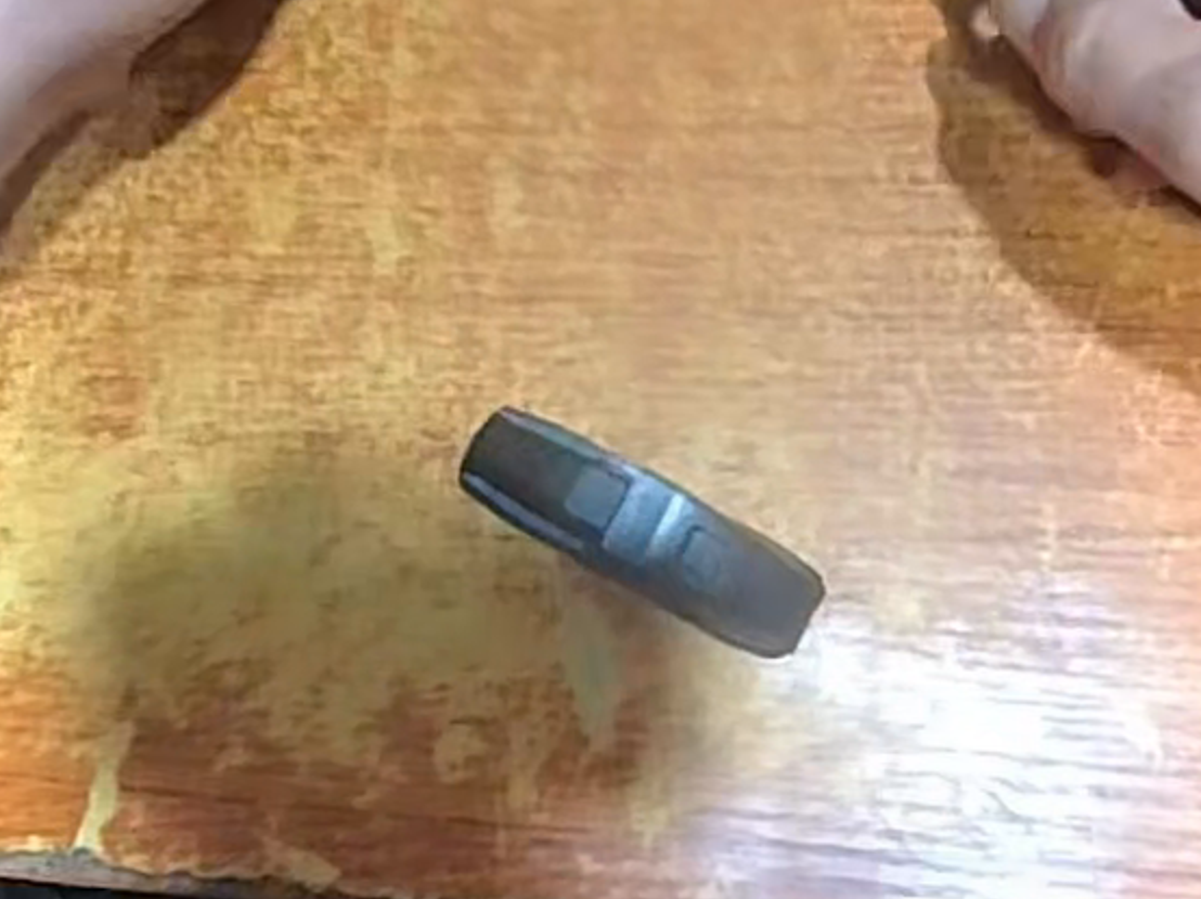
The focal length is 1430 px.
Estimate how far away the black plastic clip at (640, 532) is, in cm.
28.1
